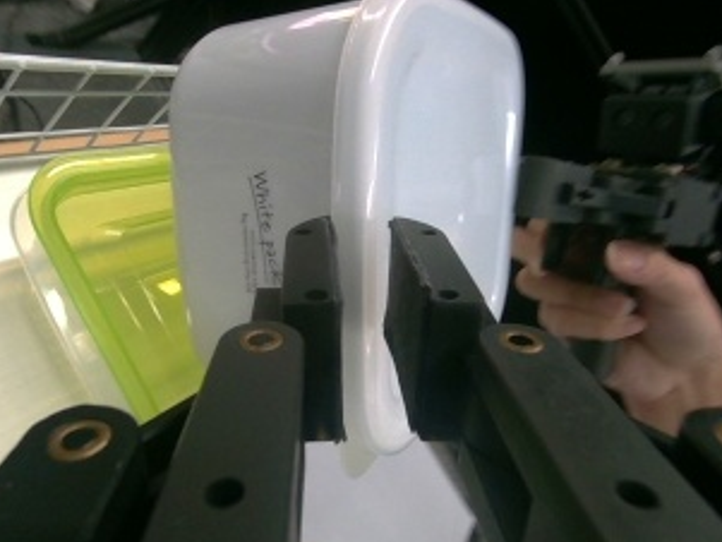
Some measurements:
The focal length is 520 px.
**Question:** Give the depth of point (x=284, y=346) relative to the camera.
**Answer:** 0.071 meters.

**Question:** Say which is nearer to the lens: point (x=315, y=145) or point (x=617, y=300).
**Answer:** Point (x=315, y=145).

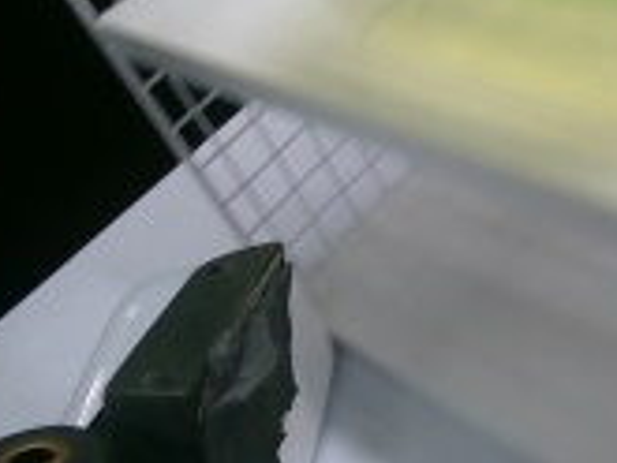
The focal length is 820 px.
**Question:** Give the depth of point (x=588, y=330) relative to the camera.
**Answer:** 0.373 meters.

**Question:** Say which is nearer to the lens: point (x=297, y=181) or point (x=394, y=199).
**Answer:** Point (x=394, y=199).

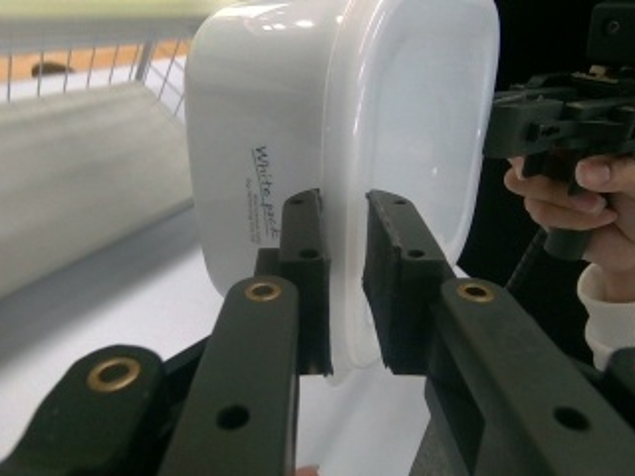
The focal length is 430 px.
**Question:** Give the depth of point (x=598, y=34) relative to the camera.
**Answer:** 0.242 meters.

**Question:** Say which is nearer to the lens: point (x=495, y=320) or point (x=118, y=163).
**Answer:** Point (x=495, y=320).

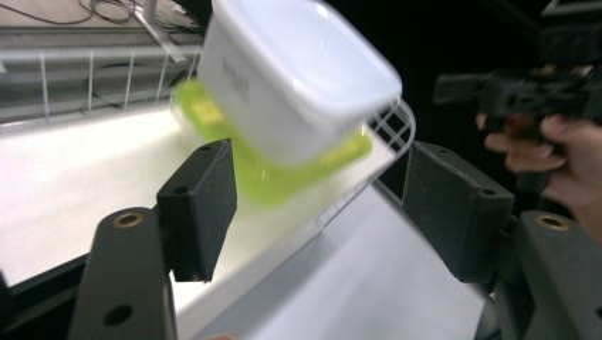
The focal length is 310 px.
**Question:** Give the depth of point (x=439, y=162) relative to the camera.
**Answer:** 0.091 meters.

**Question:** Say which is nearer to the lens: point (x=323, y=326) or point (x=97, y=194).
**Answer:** Point (x=97, y=194).

